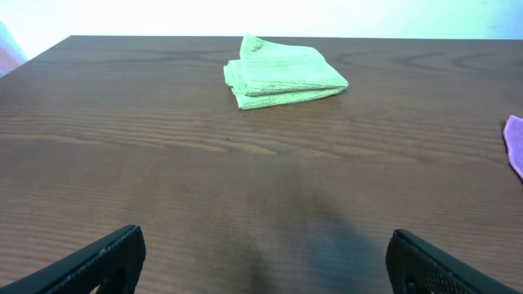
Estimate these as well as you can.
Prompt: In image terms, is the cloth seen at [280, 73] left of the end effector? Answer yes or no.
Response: no

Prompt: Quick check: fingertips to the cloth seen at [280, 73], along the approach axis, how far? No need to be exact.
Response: approximately 0.31 m

